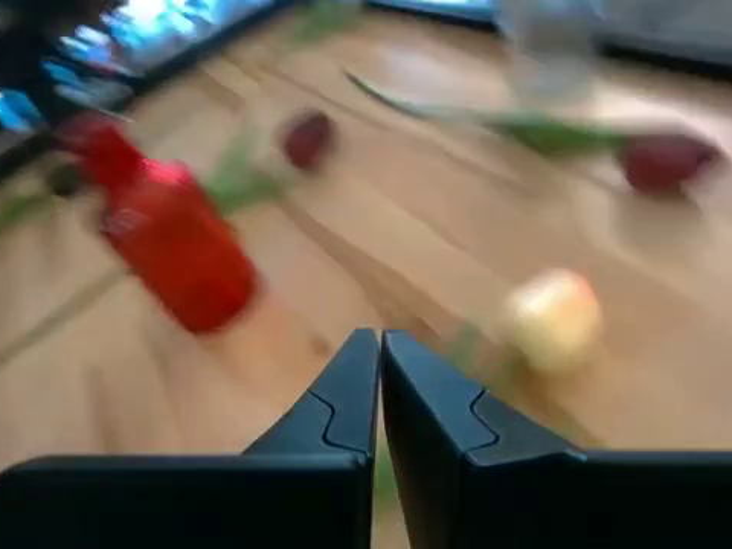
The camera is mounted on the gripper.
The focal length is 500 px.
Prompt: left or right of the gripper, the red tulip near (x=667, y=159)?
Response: right

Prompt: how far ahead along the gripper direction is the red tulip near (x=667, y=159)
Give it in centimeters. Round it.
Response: 13

